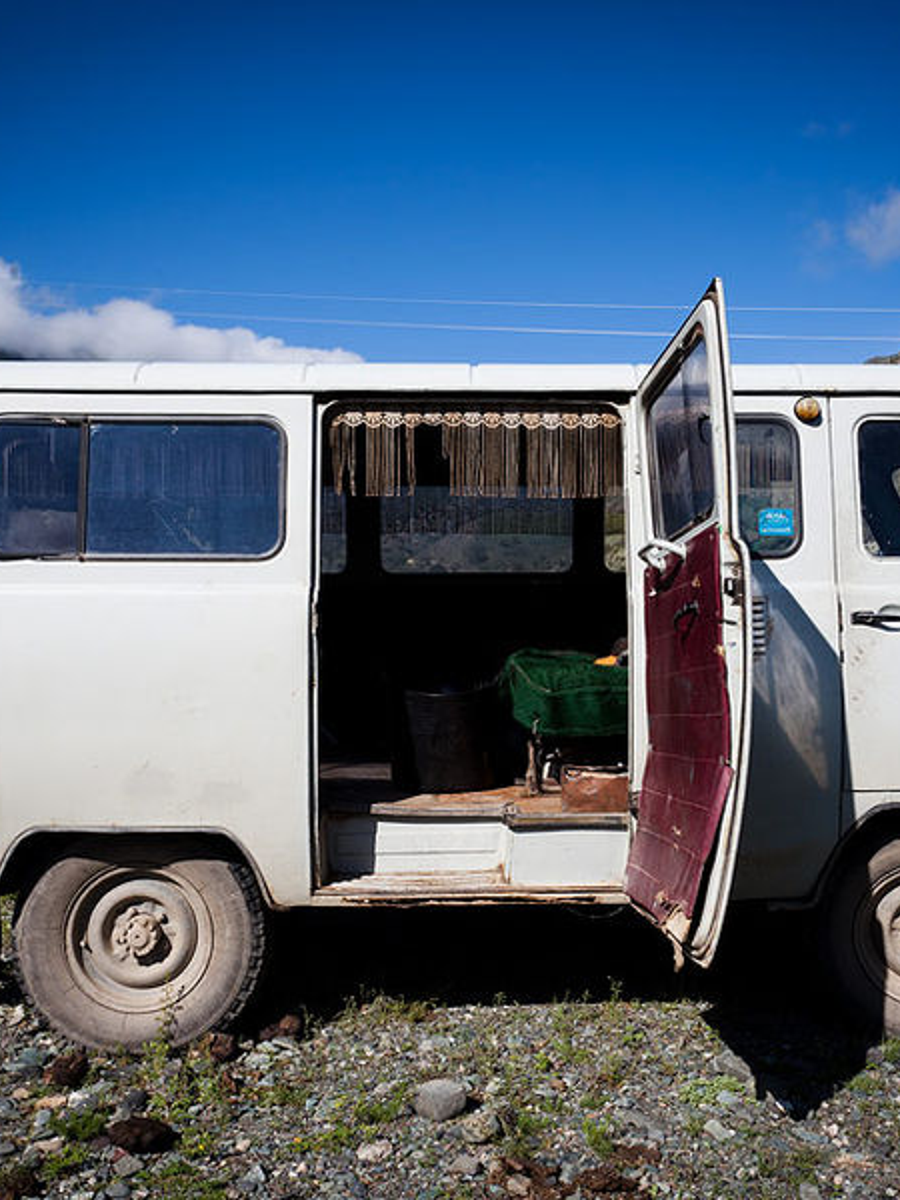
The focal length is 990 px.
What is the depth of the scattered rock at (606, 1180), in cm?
338.9
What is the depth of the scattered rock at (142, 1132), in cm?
361.9
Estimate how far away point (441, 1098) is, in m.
3.87
